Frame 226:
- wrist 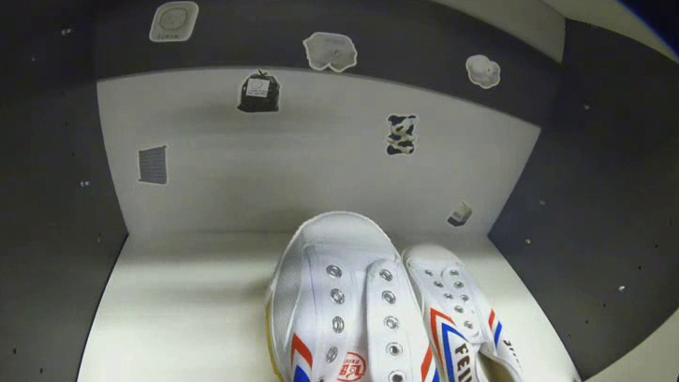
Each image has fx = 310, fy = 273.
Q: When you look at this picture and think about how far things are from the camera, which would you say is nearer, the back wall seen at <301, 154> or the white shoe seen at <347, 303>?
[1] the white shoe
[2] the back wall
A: [1]
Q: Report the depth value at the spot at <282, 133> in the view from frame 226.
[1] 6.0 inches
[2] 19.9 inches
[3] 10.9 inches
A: [3]
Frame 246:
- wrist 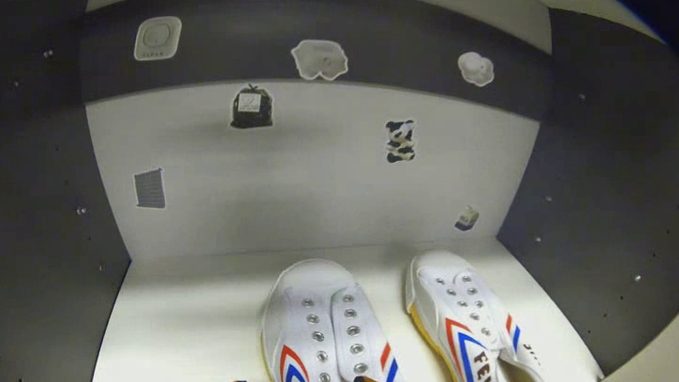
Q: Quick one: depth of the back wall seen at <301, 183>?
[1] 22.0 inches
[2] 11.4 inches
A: [2]
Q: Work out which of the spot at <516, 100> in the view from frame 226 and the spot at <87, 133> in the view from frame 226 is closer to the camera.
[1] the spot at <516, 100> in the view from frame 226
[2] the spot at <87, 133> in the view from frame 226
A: [2]
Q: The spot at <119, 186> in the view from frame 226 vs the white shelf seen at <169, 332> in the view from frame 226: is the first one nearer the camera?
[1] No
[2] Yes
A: [1]
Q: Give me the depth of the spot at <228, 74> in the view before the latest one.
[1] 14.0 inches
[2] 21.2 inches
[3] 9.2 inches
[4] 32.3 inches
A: [3]
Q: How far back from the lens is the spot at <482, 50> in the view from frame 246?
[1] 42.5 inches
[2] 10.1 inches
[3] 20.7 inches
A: [2]
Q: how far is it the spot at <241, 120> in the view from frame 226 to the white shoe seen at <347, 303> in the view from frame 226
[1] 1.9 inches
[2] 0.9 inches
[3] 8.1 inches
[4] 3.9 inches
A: [3]
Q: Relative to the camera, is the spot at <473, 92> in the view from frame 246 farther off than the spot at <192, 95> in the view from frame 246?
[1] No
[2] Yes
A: [2]
